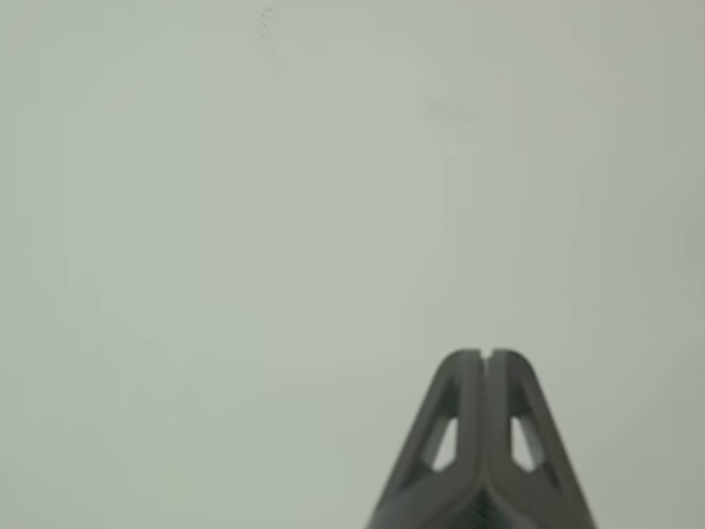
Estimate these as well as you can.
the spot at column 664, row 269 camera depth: 0.58 metres.
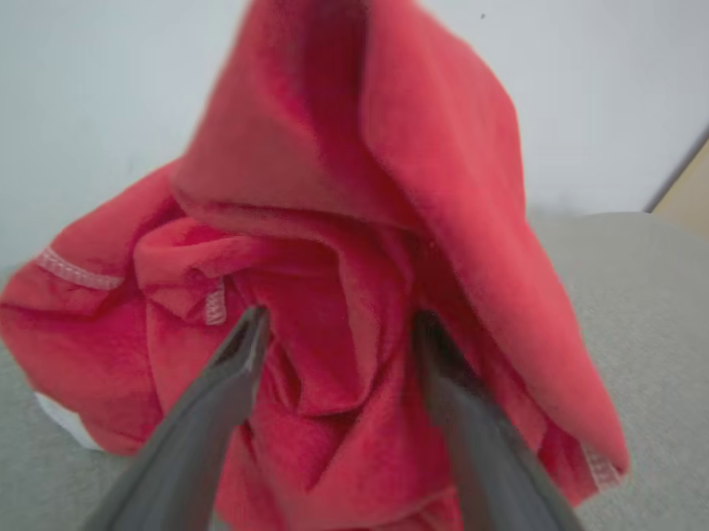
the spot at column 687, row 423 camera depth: 0.19 metres.
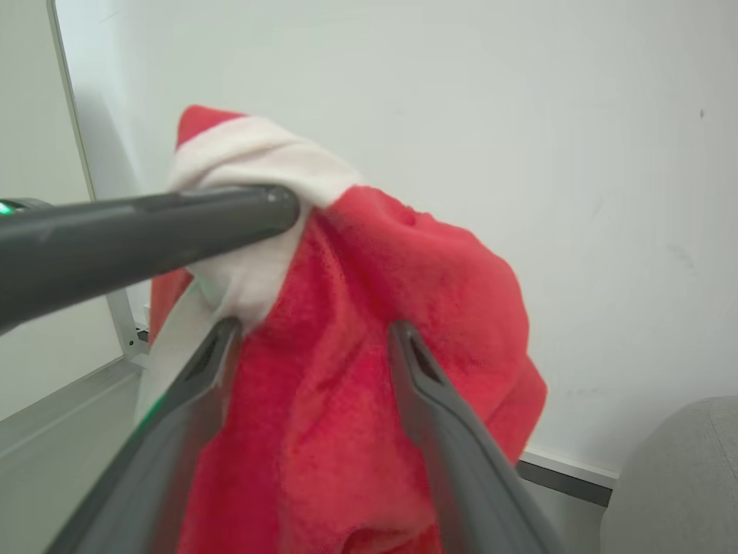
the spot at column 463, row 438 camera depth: 0.07 metres.
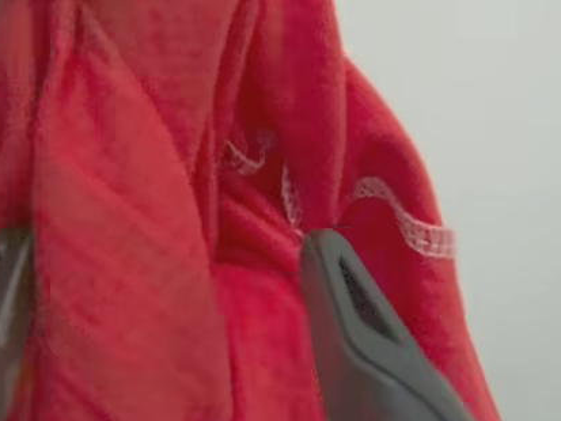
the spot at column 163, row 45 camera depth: 0.09 metres.
